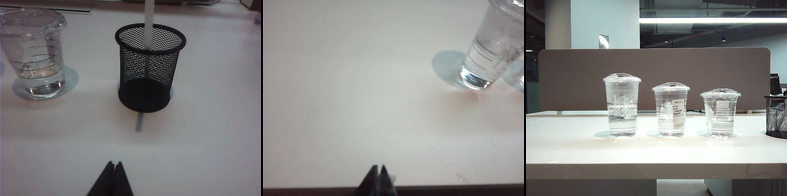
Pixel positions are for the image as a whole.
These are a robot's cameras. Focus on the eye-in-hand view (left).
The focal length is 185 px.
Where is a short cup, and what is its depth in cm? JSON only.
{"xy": [36, 53], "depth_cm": 23.0}
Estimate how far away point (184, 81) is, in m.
0.33
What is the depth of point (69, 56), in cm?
37.5
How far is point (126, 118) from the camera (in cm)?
25.9
